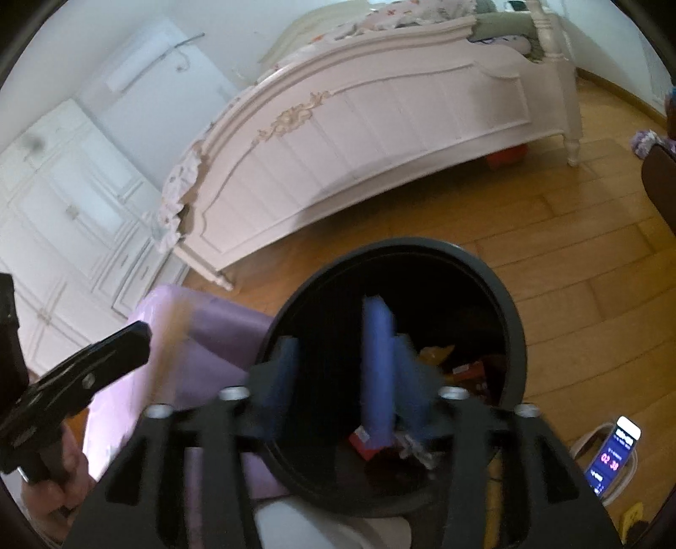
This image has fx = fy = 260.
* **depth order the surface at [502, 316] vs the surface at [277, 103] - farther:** The surface at [277, 103].
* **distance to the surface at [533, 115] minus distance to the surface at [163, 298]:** 0.255 meters.
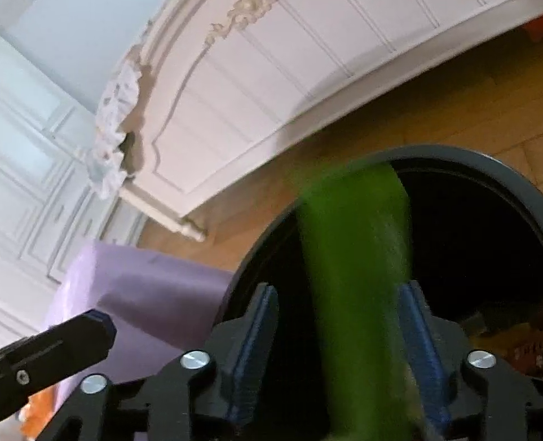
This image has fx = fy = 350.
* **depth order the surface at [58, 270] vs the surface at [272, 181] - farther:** The surface at [58, 270].
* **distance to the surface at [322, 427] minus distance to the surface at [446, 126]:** -0.520 meters.
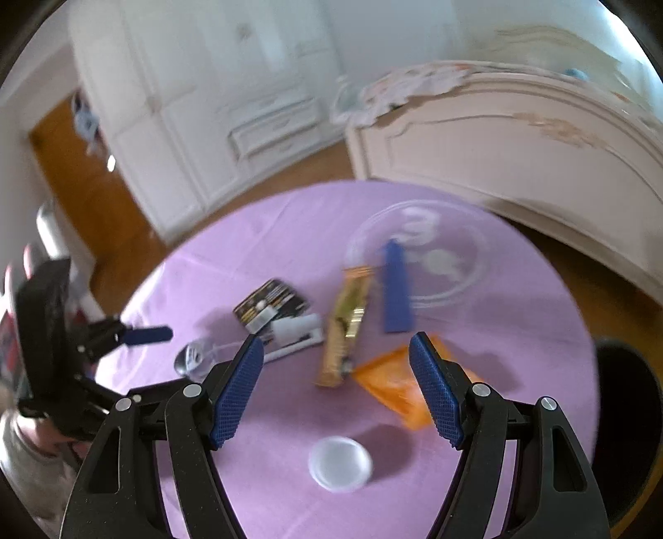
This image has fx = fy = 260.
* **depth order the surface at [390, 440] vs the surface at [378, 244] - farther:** The surface at [378, 244].
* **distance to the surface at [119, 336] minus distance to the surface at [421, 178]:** -0.893 meters.
